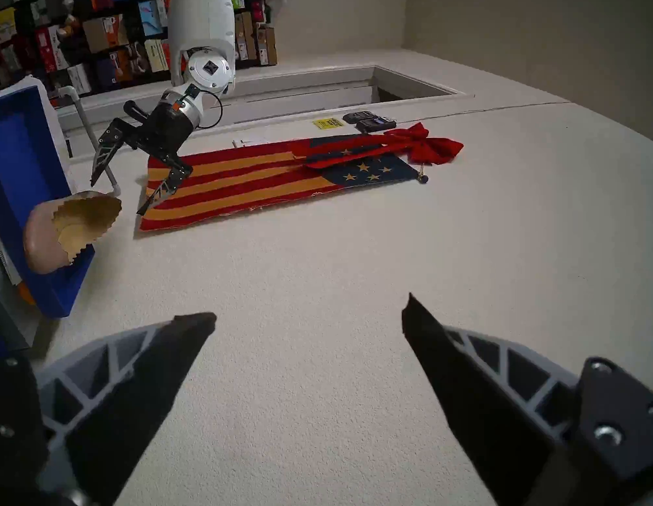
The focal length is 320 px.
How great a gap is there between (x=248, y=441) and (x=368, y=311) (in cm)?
26.1

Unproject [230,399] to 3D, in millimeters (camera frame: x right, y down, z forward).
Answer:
(-127, 197, 411)

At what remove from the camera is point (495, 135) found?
1.104 m

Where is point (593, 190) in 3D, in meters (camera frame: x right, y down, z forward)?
(0.766, -0.171, 0.820)

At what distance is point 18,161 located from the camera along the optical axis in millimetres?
358

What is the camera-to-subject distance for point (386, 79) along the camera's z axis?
2015 mm

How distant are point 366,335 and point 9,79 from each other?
8.469 ft

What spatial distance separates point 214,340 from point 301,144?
72.2 cm

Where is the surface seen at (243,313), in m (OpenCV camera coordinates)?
(-0.137, 0.101, 0.519)

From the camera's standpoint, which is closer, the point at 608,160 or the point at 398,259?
the point at 398,259

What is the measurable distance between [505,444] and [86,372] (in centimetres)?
9.8

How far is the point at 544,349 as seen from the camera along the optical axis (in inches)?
18.16

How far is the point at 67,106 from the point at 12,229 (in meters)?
1.954

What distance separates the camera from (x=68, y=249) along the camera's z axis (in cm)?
40.2

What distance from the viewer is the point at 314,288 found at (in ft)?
1.842

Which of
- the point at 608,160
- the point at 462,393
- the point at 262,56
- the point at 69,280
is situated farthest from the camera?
the point at 262,56

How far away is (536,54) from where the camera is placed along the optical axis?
61.33 inches

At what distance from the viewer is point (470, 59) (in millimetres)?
2003

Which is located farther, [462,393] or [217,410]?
[217,410]

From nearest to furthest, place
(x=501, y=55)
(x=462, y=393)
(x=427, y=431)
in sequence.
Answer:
1. (x=462, y=393)
2. (x=427, y=431)
3. (x=501, y=55)

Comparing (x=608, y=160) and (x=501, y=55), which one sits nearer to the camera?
(x=608, y=160)

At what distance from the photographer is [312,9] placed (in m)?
2.102

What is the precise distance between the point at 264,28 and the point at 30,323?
2290mm
